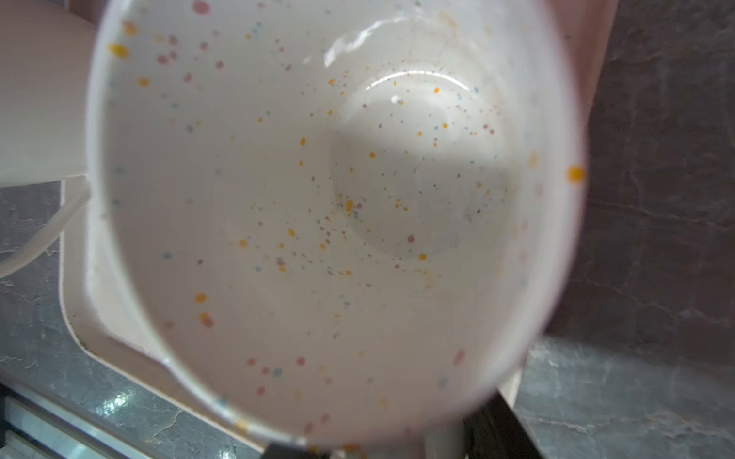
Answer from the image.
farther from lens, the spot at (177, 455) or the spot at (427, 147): the spot at (177, 455)
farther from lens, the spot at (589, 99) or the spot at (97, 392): the spot at (97, 392)
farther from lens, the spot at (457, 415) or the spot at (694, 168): the spot at (694, 168)
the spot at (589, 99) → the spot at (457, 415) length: 111mm
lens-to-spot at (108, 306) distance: 235mm
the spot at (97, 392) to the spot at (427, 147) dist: 288mm
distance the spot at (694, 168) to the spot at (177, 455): 311mm
